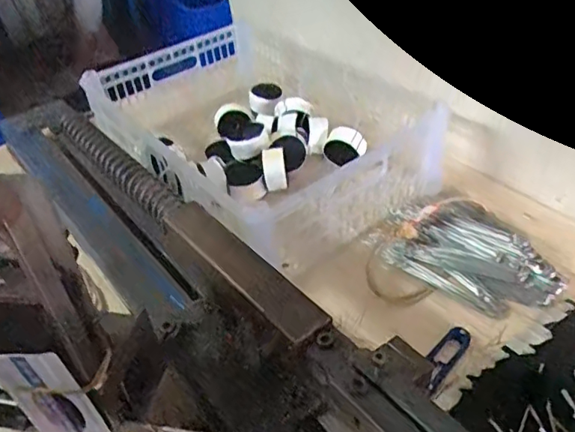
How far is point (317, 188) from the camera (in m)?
0.635
